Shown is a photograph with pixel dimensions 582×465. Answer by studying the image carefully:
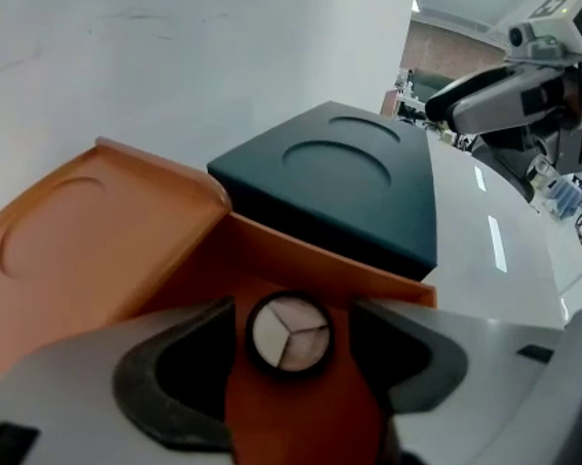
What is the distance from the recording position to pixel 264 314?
0.373 feet

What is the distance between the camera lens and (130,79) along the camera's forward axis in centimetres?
14.0

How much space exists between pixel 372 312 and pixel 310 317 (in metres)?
0.047

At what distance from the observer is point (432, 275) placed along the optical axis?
0.538ft

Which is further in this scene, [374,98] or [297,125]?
[374,98]

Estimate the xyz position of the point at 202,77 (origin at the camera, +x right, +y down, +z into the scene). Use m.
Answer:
(-0.113, -0.190, 0.204)

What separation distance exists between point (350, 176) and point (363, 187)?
1.3 cm

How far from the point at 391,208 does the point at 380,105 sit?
1.306 m

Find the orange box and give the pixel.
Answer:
(72, 260)

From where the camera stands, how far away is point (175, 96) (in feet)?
0.629

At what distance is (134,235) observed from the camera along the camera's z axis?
3.27 inches

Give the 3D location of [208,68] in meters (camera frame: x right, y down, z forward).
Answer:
(-0.106, -0.203, 0.201)

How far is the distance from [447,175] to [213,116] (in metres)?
0.381

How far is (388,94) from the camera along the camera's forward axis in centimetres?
111.1

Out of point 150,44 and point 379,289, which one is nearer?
point 379,289

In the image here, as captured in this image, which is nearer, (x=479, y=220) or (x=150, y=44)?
(x=150, y=44)

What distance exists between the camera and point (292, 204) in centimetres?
11.1

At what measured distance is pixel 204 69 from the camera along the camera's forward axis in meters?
0.198
